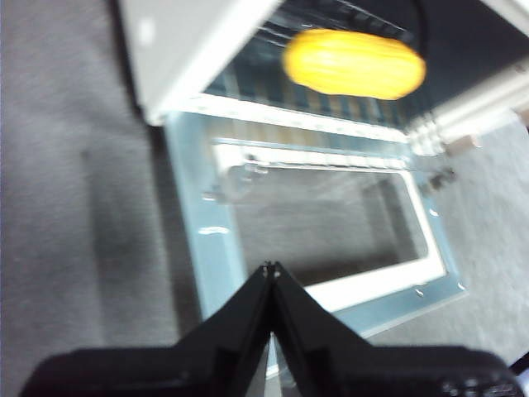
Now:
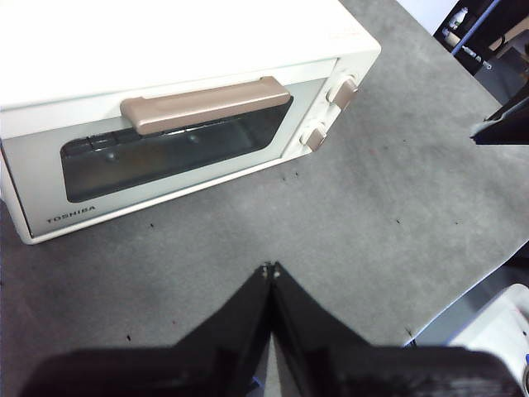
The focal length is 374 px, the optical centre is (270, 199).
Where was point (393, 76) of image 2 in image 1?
hidden
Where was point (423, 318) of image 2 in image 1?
hidden
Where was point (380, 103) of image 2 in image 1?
hidden
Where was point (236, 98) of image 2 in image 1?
out of view
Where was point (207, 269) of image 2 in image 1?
[311, 240]
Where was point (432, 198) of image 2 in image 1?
[500, 252]
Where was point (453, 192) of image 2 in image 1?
[515, 253]
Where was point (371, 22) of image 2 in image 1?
hidden
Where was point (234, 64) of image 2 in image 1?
out of view
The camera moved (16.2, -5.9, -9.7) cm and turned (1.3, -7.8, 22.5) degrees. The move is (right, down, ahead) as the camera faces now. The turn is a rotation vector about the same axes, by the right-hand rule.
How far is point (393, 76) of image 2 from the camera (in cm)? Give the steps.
Same point in image 1: hidden, so can't triangulate
Depth ~ 77.3 cm
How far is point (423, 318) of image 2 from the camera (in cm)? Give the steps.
Same point in image 1: hidden, so can't triangulate
Depth ~ 47.9 cm
